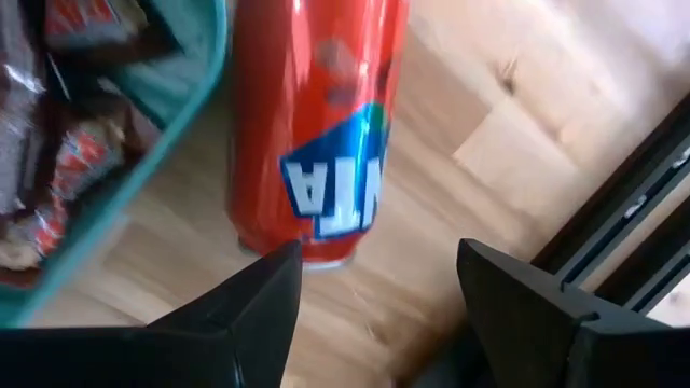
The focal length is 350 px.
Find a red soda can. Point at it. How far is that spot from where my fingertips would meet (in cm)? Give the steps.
Where the fingertips would meet: pixel (385, 253), depth: about 10.9 cm
Red soda can: pixel (313, 128), depth: about 11.7 cm
Forward = object depth - fingertip depth = 11.7 - 10.9 = 0.8 cm
Right of the fingertips: about -2.3 cm
Down from the fingertips: about -4.0 cm
Straight-line distance = sqrt(forward^2 + right^2 + down^2) = sqrt(0.8^2 + (-2.3)^2 + (-4.0)^2) = 4.7 cm
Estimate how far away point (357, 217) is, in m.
0.13
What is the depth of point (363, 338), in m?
0.22
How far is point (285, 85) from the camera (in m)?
0.11
